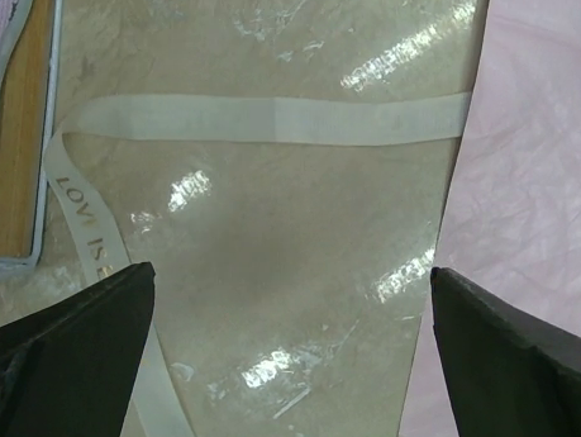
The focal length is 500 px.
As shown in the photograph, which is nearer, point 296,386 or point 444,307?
point 444,307

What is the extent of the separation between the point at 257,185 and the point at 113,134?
0.08 m

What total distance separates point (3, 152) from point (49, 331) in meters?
0.20

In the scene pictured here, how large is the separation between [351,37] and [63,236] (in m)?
0.20

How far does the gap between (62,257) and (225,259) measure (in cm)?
8.8

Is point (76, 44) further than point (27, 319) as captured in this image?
Yes

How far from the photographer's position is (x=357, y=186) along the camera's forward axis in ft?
0.93

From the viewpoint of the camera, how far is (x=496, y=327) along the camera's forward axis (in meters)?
0.10

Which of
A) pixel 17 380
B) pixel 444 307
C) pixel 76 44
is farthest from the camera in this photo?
pixel 76 44

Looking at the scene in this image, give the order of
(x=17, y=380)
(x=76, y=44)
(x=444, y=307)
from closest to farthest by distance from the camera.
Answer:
1. (x=17, y=380)
2. (x=444, y=307)
3. (x=76, y=44)

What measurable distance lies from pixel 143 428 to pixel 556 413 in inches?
10.21

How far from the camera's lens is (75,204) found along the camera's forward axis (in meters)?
0.27

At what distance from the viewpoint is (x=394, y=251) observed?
11.21 inches

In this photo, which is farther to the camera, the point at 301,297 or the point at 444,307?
the point at 301,297

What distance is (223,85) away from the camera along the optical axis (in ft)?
0.90

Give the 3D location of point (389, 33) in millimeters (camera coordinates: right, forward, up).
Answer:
(57, 278, 107)

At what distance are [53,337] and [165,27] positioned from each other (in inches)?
8.69

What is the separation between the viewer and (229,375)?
11.22 inches

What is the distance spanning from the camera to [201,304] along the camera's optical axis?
0.926ft

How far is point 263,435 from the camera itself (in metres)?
0.29

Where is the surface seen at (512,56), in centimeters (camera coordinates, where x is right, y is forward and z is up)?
(12.9, 27.5, 9.4)

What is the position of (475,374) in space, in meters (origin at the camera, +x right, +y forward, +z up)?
(0.041, 0.107, -0.034)

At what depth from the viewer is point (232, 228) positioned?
0.28 meters
